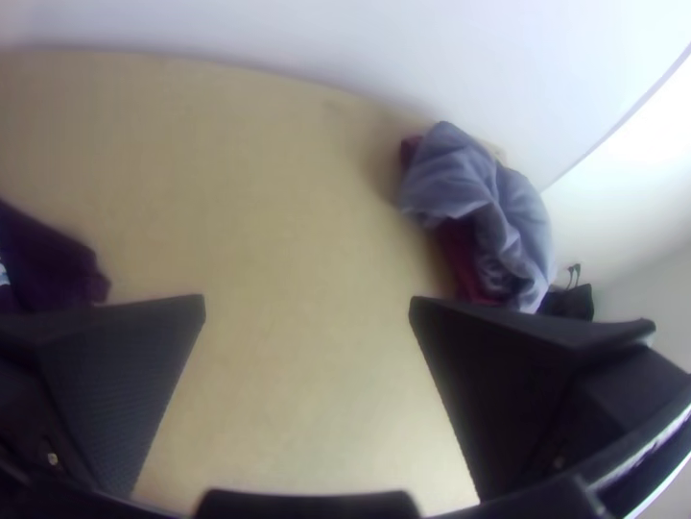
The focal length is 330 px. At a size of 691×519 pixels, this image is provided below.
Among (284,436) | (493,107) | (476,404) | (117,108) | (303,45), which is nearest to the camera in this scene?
(476,404)

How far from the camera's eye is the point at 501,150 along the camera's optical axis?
51.6cm

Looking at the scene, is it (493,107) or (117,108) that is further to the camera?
(493,107)

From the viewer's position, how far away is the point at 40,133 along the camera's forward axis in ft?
1.00

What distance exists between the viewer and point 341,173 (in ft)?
1.34

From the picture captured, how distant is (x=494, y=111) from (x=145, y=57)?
26.35 inches

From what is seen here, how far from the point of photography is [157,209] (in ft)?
1.09

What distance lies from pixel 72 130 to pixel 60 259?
0.21m

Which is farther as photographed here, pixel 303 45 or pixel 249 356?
pixel 303 45

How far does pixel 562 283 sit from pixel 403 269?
1.38 m

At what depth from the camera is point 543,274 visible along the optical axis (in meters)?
0.33

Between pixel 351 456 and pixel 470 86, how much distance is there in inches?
24.52

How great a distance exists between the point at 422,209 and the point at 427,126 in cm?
19.1

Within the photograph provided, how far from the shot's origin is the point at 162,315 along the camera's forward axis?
75 mm

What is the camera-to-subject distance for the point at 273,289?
342mm

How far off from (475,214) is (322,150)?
0.21 metres

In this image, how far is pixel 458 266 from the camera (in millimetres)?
378

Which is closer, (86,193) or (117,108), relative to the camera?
(86,193)

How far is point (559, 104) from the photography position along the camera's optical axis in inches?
20.23

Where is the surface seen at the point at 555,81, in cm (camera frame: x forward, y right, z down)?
(46.6, 41.4, -31.8)

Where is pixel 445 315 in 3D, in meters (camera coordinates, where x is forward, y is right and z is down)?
(0.089, 0.028, 0.016)

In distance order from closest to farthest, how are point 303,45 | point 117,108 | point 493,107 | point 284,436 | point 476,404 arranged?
point 476,404
point 284,436
point 117,108
point 303,45
point 493,107

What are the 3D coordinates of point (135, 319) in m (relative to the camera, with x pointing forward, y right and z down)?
(0.064, -0.047, 0.015)
